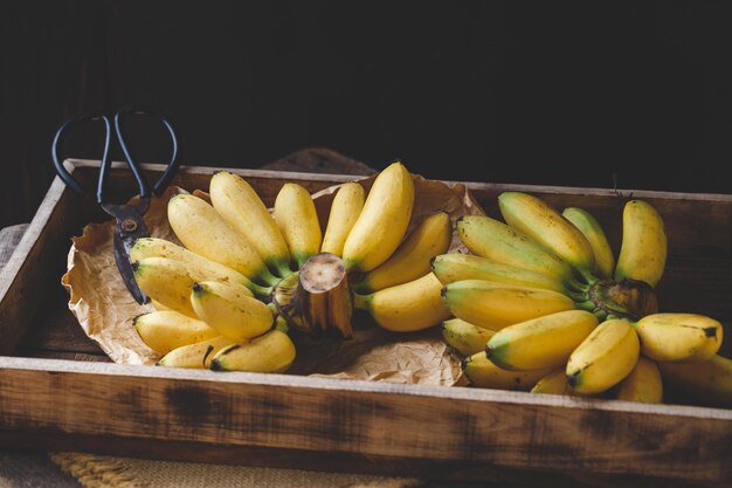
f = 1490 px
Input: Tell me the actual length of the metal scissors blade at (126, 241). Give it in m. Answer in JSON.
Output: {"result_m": 0.08}
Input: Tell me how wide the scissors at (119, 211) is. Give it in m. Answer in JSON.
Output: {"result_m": 0.09}
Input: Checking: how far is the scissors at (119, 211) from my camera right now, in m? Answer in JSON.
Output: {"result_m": 1.31}
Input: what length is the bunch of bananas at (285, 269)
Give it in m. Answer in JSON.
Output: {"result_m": 0.25}
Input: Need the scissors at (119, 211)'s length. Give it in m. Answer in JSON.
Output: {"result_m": 0.17}
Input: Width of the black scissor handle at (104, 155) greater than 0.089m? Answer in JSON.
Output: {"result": false}
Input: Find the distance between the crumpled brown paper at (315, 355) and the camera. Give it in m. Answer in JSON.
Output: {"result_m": 1.21}
